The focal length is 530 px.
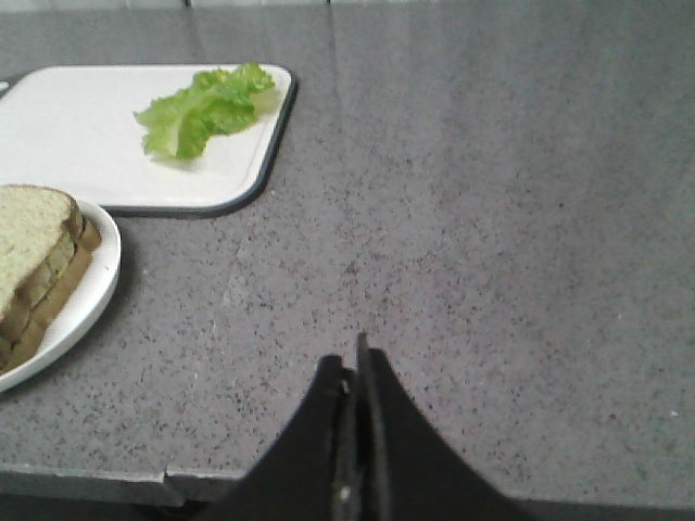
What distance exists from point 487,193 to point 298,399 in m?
0.219

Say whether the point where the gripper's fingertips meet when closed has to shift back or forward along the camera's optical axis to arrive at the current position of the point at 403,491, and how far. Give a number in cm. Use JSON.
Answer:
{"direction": "back", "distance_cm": 5.1}

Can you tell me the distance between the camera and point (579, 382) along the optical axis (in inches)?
11.78

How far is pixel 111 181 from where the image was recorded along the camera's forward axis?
445 millimetres

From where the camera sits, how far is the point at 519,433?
0.281m

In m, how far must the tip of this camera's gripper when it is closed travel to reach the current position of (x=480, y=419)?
0.194

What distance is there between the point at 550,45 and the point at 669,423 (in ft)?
1.449

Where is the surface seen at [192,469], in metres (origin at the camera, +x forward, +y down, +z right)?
(0.278, 0.114, -0.078)

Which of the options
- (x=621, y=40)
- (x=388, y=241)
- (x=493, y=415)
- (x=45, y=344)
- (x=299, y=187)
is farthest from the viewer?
(x=621, y=40)

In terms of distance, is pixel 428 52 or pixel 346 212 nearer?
pixel 346 212

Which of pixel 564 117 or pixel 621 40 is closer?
pixel 564 117

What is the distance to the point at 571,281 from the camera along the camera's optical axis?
34.9cm

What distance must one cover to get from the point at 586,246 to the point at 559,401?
12.4 cm

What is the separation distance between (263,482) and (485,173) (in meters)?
0.396

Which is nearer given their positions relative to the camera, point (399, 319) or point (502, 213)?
point (399, 319)

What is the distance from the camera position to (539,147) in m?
0.453

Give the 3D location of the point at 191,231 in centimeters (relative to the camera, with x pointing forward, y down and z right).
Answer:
(40.5, -1.2, -11.5)

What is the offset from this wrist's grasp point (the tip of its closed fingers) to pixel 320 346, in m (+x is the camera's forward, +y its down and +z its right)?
(0.209, 0.028, -0.017)

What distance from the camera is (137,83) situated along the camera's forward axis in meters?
0.564

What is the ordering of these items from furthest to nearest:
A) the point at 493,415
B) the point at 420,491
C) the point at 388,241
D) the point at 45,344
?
the point at 388,241
the point at 45,344
the point at 493,415
the point at 420,491

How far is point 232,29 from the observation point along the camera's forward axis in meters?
0.664

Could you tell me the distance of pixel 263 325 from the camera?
1.114ft

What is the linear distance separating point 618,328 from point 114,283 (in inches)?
12.58

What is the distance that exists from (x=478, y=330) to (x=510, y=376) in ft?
0.112

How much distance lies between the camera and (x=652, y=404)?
0.943 feet

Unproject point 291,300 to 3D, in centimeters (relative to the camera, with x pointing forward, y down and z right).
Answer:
(35.2, 3.4, -3.5)

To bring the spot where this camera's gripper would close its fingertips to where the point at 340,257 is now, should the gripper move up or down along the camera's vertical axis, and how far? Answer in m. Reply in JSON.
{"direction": "up", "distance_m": 0.025}
